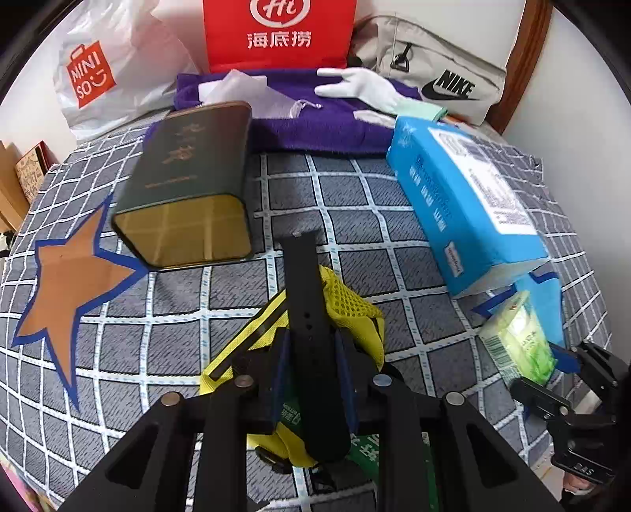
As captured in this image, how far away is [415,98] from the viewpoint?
10.56 inches

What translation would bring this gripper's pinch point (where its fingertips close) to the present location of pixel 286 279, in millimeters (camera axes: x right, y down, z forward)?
(-14, -31, 5)

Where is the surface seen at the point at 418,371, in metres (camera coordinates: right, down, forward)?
(0.065, 0.060, 0.129)

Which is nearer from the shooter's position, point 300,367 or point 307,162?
point 300,367

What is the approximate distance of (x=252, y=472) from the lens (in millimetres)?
96

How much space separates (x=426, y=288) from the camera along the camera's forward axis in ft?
0.519

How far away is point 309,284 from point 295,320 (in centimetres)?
2.3

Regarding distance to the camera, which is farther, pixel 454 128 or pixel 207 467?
pixel 454 128

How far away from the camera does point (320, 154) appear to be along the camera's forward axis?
0.215m

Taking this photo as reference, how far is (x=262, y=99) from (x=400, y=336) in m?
0.283

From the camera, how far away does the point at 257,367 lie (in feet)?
0.292

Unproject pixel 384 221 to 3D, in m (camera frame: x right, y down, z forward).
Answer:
(0.057, -0.040, 0.180)

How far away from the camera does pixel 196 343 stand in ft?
0.411

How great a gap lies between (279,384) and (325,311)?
0.051m

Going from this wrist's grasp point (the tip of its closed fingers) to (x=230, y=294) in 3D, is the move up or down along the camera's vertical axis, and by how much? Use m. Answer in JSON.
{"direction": "up", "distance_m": 0.022}

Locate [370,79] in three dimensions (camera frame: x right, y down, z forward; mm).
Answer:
(78, -261, 241)

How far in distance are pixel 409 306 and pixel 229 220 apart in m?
0.122

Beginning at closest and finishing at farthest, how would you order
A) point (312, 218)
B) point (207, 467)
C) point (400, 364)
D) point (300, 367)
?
point (207, 467) → point (300, 367) → point (400, 364) → point (312, 218)

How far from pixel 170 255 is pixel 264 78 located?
274 millimetres

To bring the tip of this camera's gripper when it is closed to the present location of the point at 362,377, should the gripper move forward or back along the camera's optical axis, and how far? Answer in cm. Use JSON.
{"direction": "back", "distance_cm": 5.0}

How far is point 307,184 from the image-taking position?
0.635 ft

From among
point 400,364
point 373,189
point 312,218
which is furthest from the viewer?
point 373,189

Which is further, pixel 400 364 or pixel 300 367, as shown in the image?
pixel 400 364

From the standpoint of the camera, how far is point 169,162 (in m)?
0.110

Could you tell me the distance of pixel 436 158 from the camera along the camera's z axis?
0.480 ft

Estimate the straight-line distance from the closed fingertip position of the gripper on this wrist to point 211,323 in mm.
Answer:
59

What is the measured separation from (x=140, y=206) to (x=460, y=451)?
158 mm
